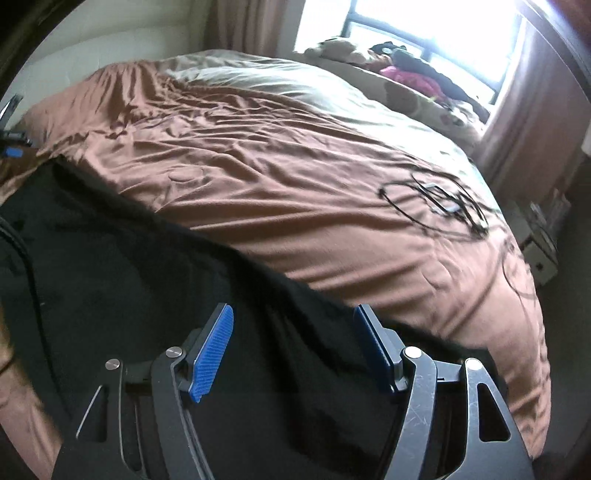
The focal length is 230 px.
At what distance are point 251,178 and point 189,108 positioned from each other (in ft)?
1.331

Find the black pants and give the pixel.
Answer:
(122, 259)

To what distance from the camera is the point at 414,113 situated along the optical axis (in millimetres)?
1002

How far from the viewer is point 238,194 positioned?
0.953ft

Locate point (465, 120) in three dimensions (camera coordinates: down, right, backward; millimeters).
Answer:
(-725, 984, -878)

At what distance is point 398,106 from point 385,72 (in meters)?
0.244

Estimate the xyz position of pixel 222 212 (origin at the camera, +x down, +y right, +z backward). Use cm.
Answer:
(-4.4, -8.4, -27.0)

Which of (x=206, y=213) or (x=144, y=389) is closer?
(x=144, y=389)

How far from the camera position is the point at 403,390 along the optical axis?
0.197 ft

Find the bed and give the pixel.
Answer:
(296,166)

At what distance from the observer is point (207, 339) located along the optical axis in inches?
3.30

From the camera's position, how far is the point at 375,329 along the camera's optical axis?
0.088m

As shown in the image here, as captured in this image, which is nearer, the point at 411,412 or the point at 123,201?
the point at 411,412

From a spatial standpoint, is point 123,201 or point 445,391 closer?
point 445,391

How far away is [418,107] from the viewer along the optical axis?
973mm

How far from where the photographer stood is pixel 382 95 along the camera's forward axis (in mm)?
997

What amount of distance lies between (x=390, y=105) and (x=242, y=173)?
115.8cm

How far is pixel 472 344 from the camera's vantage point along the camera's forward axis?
20.5 cm

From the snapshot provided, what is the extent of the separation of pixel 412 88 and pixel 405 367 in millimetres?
1462
